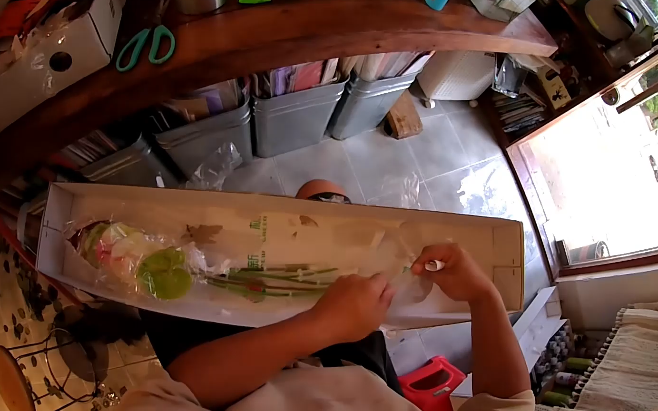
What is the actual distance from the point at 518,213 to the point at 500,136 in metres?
0.448

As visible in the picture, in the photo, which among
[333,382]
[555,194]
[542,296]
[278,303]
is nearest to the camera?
[333,382]

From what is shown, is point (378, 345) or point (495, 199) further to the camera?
point (495, 199)

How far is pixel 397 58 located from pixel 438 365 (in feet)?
3.674

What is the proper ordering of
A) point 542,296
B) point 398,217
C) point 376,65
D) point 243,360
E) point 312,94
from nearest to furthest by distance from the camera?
point 243,360 → point 398,217 → point 376,65 → point 312,94 → point 542,296

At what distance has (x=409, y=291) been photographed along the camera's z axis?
52.3cm

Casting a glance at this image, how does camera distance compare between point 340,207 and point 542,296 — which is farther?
point 542,296

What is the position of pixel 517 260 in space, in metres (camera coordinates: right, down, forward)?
(0.369, 0.110, 0.484)

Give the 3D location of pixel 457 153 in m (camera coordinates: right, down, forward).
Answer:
(0.628, -0.260, 1.328)

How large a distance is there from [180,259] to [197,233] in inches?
3.94

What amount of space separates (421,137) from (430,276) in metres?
1.031

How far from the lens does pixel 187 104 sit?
2.126 ft

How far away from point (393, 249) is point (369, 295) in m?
0.177

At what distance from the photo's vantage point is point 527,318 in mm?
1025

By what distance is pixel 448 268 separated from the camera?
417 mm

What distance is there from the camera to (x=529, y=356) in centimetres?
96.3

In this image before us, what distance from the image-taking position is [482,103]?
1408 millimetres

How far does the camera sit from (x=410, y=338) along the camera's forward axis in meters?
1.080

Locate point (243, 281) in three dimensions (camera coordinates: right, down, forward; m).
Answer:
(-0.152, 0.133, 0.489)

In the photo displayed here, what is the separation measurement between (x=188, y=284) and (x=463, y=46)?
73.4 cm

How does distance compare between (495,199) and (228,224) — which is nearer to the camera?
(228,224)

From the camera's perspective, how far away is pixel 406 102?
1259 millimetres

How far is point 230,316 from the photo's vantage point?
0.436m
